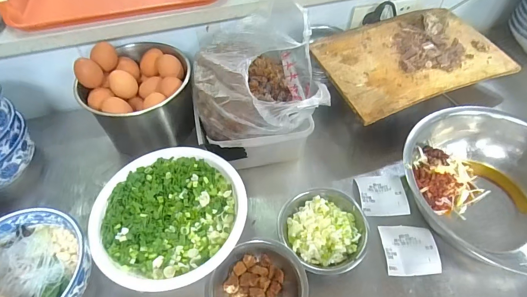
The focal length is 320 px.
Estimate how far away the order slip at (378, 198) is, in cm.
54.1
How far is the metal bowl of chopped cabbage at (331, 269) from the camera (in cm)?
48.8
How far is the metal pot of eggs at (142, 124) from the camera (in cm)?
59.7
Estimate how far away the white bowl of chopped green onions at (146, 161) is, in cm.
49.7
